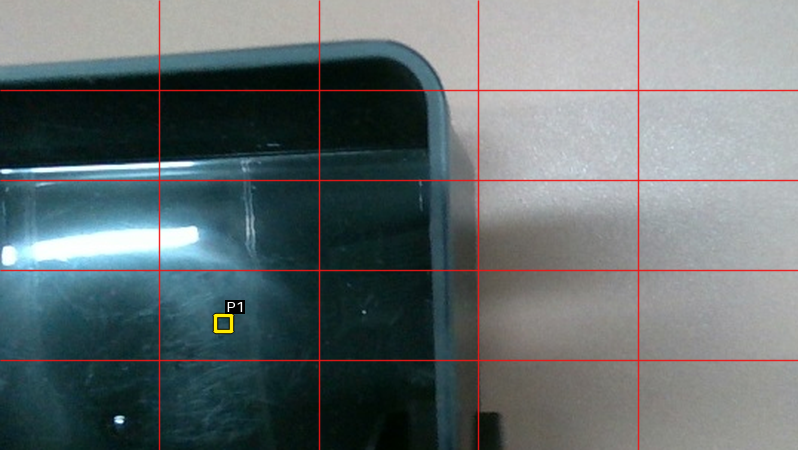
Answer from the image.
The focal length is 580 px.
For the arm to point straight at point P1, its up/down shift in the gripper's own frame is 0.9 inches up.
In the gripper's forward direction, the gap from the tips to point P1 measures 1.9 inches.
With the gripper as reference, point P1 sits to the left.
